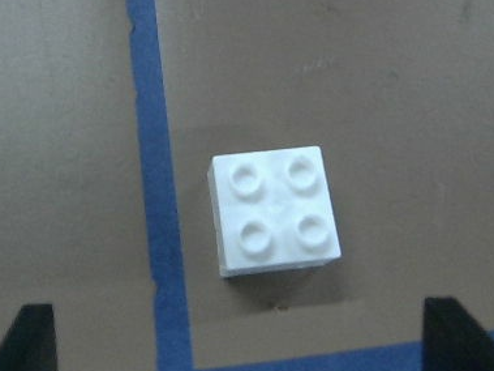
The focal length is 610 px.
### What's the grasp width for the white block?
1.3 inches

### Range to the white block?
6.7 inches

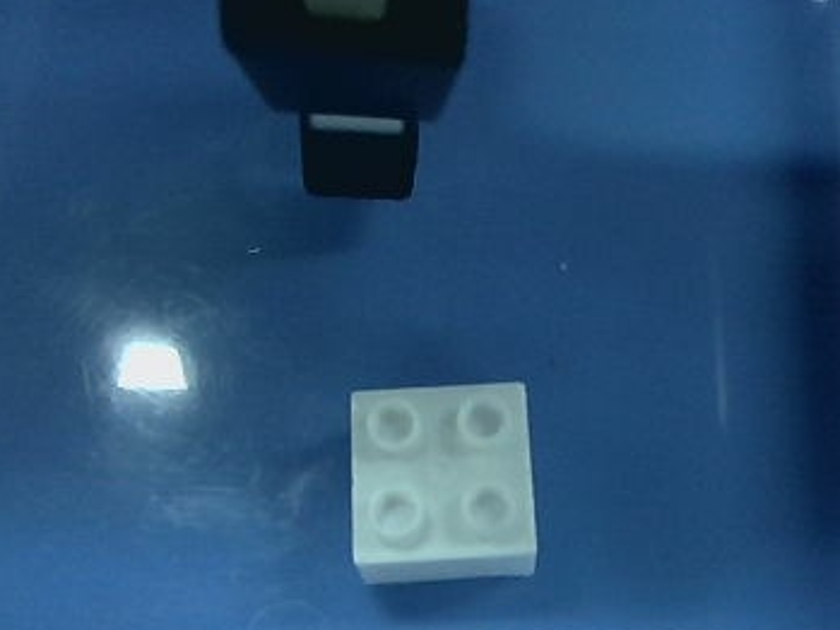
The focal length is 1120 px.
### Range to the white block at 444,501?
7.7 inches

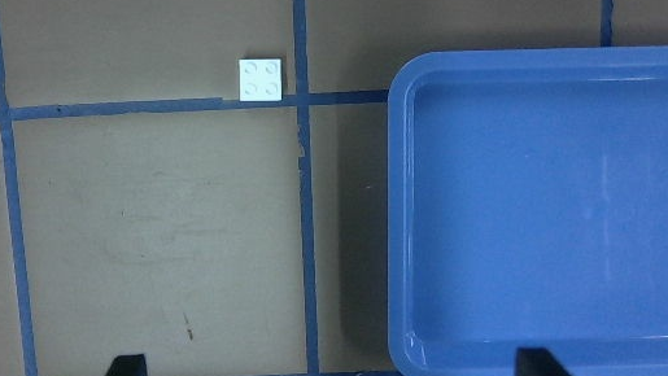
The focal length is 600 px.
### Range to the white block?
18.3 inches

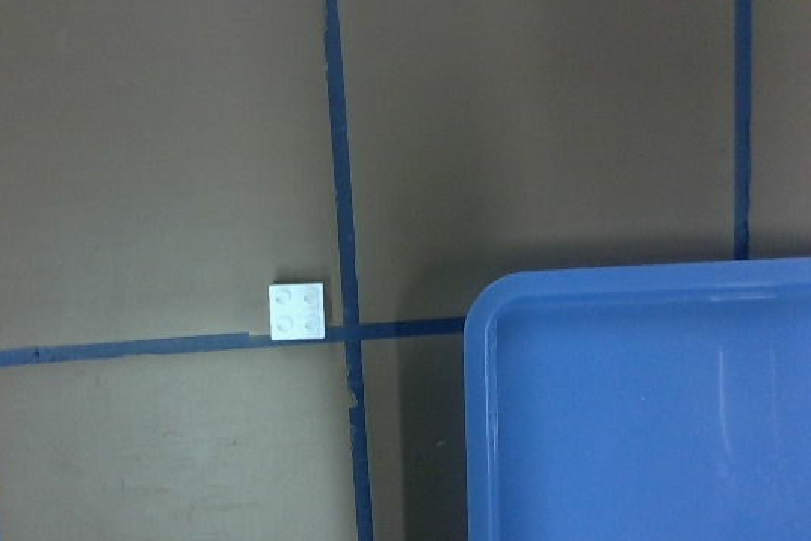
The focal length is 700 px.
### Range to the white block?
16.3 inches

